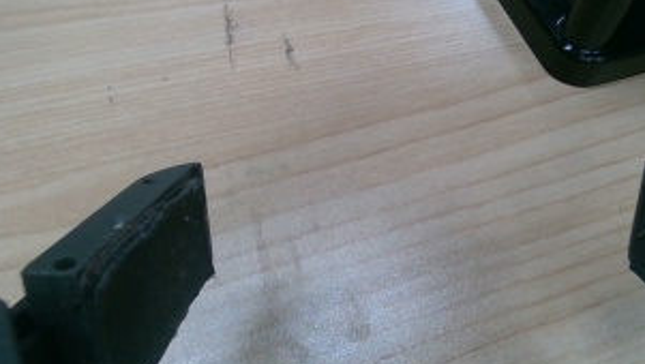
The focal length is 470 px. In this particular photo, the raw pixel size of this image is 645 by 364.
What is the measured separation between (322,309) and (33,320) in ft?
0.242

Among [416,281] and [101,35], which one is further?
[101,35]

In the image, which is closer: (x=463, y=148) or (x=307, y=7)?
(x=463, y=148)

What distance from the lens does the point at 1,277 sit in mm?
140

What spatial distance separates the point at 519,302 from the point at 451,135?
0.183 ft

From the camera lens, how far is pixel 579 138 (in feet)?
0.470

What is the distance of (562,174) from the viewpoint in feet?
0.451

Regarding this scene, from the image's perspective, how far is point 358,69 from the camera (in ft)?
0.544

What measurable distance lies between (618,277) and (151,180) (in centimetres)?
12.0

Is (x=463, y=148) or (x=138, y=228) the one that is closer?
(x=138, y=228)

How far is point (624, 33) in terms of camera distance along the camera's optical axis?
14.7cm

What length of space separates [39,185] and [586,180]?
170 mm

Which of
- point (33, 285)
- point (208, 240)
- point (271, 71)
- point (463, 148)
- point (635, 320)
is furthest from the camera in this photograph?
point (271, 71)

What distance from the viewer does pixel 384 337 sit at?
121mm

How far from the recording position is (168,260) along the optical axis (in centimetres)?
8.0

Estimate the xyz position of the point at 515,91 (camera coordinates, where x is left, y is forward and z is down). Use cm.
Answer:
(-6.7, 15.5, -3.2)

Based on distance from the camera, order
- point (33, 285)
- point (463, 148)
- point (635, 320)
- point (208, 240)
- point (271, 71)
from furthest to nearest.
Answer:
point (271, 71), point (463, 148), point (635, 320), point (208, 240), point (33, 285)

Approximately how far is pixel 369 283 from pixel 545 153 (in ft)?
0.230

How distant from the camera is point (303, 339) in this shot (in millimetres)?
123

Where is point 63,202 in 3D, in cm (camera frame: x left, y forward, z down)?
(7.8, 15.0, 0.6)

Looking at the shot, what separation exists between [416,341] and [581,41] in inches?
4.33

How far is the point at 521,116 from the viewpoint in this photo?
14.9cm

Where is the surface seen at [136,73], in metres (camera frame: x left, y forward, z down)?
(0.067, 0.174, -0.040)
